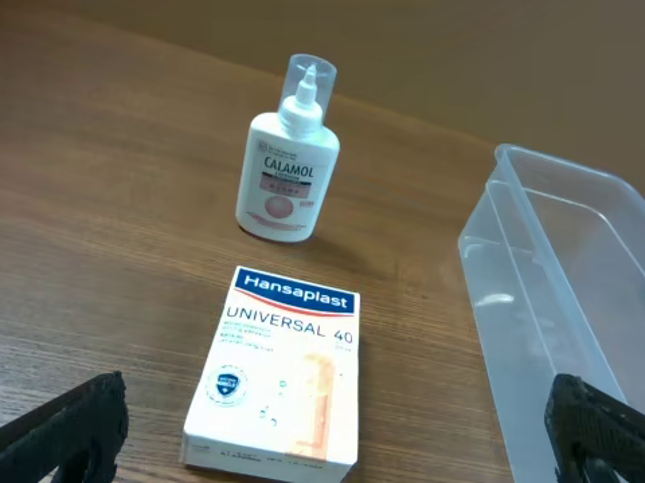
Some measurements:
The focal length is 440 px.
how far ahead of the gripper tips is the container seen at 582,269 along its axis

0.270 m

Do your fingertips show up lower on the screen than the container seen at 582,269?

yes

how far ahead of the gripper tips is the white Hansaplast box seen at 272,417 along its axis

0.078 m

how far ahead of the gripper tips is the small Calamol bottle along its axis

0.215 m

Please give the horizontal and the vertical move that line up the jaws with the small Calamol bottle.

0.031 m to the left, 0.002 m up

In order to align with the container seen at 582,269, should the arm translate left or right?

right

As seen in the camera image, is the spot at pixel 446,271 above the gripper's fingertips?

yes

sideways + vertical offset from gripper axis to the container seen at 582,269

0.219 m to the right, 0.121 m down

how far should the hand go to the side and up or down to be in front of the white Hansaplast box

0.031 m to the left, 0.093 m down

